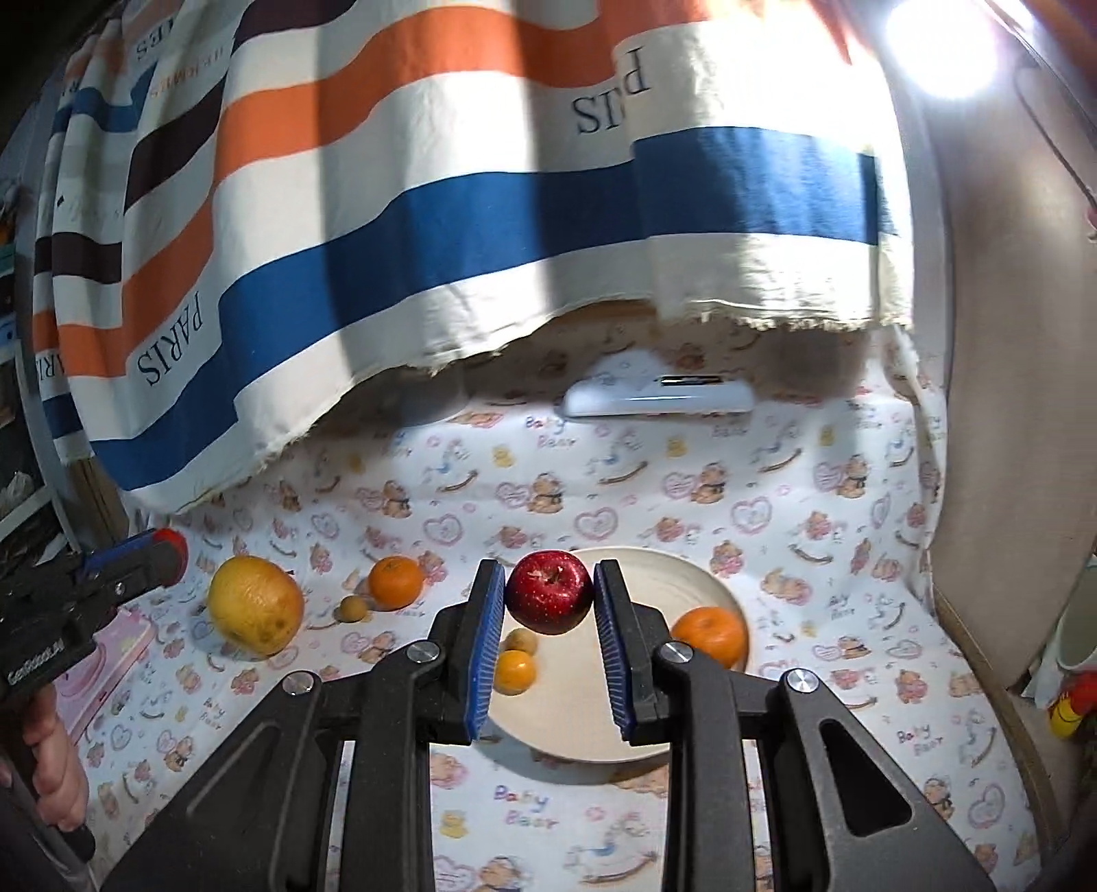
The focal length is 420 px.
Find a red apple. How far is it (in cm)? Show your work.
Pixel: (548, 591)
Edge pixels: (530, 629), (570, 553)
Apparent span = √((570 − 530)² + (629 − 553)²) = 86 px
Actual span ≈ 2.6 cm
Distance from the camera = focal length × actual span ÷ apparent span = 420 × 2.6 ÷ 86 = 12.7 cm
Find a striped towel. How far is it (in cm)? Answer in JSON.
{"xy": [411, 205], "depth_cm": 20.5}
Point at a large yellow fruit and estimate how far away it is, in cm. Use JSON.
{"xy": [255, 604], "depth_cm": 25.9}
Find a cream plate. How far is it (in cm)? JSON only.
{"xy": [548, 699], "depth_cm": 24.4}
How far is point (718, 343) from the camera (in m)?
0.385
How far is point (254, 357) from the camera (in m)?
0.210
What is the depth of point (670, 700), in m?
0.069
